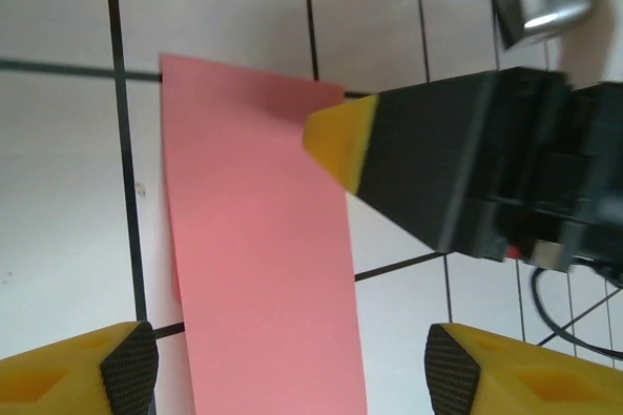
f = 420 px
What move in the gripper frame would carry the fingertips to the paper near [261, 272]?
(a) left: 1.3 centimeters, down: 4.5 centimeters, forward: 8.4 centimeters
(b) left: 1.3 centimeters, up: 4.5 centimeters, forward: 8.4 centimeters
a
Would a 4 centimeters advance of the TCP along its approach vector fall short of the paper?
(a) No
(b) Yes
b
